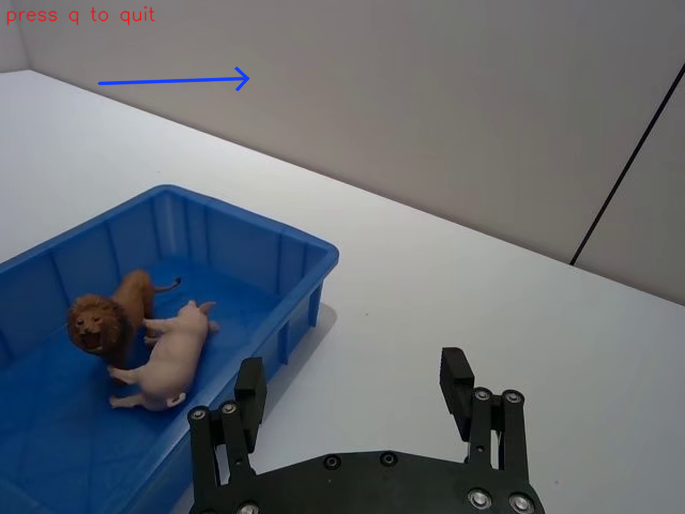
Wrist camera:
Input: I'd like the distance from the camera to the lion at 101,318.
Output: 0.254 m.
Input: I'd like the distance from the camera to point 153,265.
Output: 0.388 m.
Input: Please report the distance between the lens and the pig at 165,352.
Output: 0.281 m.
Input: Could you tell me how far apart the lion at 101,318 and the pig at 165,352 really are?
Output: 0.047 m.
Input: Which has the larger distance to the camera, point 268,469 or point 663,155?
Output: Point 663,155.
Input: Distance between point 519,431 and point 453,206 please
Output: 0.429 m.
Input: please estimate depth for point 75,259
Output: 0.309 m.
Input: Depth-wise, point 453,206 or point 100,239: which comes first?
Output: Point 100,239.
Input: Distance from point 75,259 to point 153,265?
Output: 0.083 m.
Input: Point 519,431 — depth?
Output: 0.138 m.
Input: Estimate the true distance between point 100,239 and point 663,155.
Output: 0.521 m.
